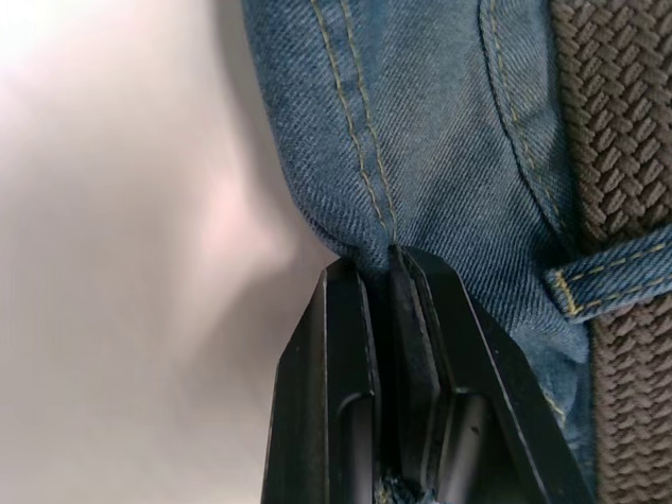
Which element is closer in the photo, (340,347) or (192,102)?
(340,347)

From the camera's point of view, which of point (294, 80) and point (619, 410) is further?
point (619, 410)

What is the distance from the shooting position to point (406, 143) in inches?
3.54

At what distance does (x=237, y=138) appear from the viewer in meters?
0.09

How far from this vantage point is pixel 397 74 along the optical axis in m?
0.09

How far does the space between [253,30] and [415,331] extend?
56 millimetres

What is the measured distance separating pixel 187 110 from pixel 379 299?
56mm

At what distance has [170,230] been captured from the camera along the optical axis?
3.61 inches

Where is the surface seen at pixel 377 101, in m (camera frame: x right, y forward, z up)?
(0.008, 0.083, 0.030)

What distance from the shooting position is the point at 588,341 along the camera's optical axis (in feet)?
0.33

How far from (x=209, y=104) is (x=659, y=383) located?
120mm

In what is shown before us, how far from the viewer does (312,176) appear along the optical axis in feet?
0.24

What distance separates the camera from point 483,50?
9.4 centimetres

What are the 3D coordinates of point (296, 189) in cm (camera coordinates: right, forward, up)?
(-0.7, 7.6, 1.2)

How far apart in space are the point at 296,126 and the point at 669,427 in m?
0.11

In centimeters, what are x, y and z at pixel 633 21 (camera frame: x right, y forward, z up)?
(6.6, 9.0, 5.1)

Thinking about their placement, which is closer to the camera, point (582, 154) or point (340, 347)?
point (340, 347)

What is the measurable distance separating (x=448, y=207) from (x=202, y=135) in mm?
57

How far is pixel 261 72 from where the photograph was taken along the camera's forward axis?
0.229 feet

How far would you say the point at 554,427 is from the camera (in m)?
0.06

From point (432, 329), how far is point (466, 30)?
0.223 feet
